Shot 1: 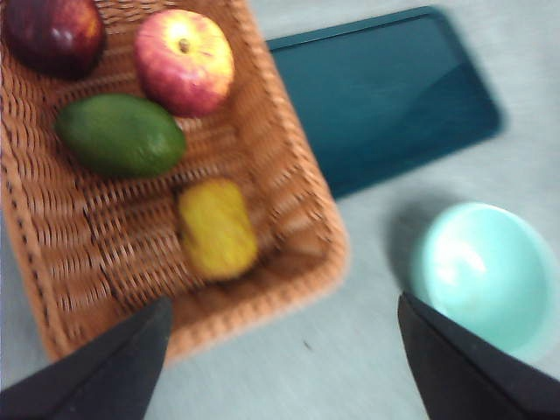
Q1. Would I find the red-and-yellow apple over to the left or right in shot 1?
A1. Left

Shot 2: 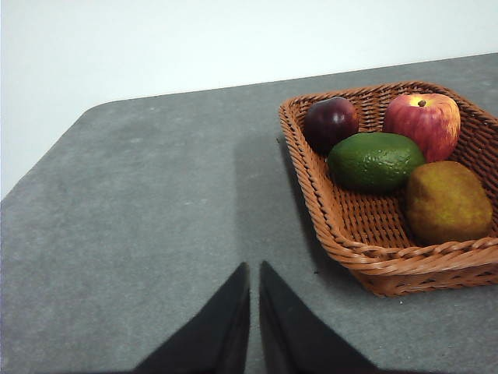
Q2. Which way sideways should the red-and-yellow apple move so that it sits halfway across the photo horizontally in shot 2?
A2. Left

